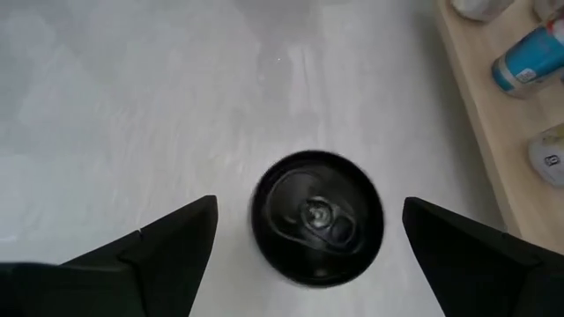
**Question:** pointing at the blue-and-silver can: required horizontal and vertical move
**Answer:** 218 mm right / 41 mm up

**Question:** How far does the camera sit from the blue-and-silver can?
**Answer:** 272 mm

